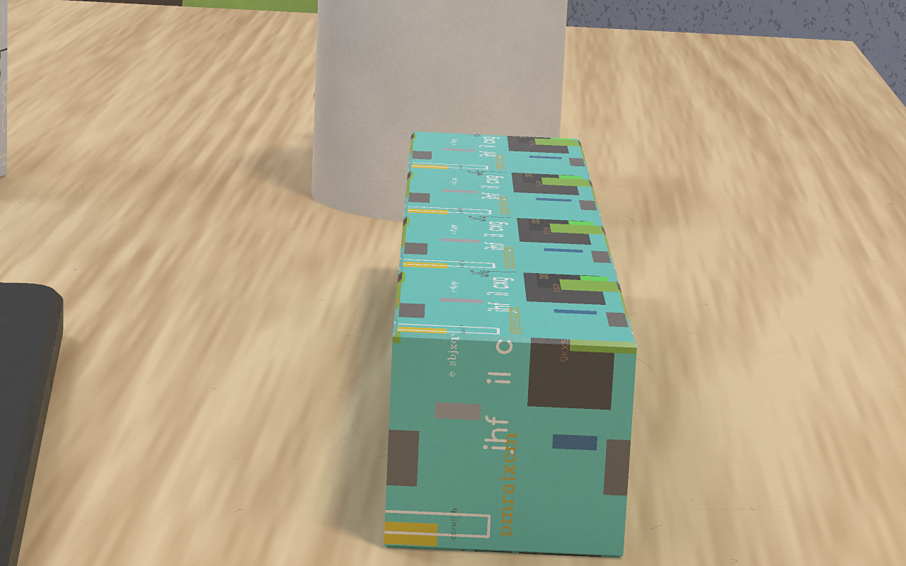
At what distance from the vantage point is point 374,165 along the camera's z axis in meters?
0.726

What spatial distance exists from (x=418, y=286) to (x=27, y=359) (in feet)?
0.310

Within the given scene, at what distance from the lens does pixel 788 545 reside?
1.529 ft

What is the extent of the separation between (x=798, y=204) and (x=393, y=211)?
135 millimetres

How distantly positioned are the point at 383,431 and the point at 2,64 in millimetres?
275

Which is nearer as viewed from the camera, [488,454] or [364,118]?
[488,454]

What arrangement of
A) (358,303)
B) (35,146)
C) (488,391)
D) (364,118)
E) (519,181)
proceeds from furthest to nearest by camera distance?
(35,146) > (364,118) > (358,303) > (519,181) > (488,391)

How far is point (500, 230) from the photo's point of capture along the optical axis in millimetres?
530

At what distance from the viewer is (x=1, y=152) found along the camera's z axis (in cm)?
75.7

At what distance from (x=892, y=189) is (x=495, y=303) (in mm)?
368

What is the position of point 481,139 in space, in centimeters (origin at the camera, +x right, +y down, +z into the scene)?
(0.7, -3.7, 63.4)

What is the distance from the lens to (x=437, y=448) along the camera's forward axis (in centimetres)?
44.9

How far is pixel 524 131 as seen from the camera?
0.729 m

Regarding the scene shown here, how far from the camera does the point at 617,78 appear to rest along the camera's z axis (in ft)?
3.318

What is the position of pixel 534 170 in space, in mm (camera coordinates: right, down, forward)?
(20, -27, 598)

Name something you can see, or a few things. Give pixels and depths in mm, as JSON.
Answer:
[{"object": "box", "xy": [507, 355], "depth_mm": 445}]

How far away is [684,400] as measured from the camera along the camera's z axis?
0.557 metres

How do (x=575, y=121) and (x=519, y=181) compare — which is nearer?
(x=519, y=181)
